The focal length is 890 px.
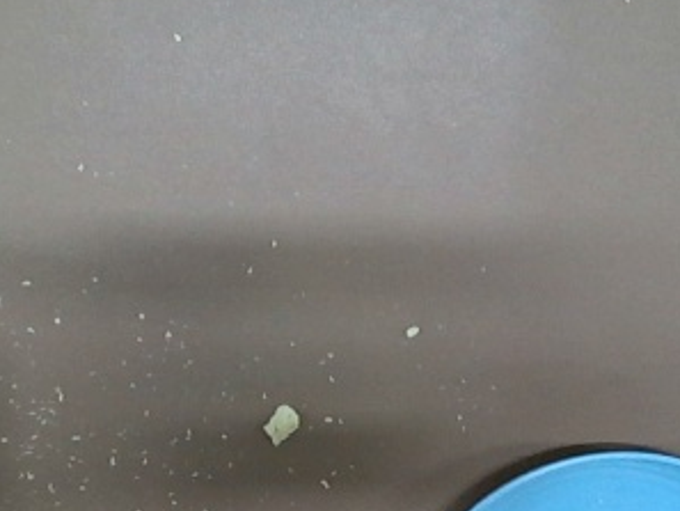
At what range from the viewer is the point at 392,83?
1.295 feet

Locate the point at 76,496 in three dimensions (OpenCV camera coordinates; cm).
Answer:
(-12.7, 11.6, 41.7)

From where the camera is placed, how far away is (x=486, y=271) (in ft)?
1.333

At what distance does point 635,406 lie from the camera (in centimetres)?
41.6

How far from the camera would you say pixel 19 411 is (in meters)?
0.411

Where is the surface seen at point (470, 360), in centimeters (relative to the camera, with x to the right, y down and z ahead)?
(6.1, 5.0, 41.2)

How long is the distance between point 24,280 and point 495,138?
8.71 inches

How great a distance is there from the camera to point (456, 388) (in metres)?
0.414

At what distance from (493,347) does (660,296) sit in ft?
0.263

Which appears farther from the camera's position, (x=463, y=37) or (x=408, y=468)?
(x=408, y=468)

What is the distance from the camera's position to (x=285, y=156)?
39.8 centimetres

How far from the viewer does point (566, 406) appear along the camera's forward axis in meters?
0.416

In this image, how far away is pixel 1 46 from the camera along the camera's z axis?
389 mm

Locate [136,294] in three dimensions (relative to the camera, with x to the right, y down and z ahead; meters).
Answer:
(-0.093, 0.018, 0.405)

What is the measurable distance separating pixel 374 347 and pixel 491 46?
142 mm

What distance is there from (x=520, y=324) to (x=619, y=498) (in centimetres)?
9.8

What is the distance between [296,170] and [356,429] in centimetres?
12.4

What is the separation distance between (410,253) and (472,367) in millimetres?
62

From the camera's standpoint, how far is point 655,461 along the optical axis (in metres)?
0.400
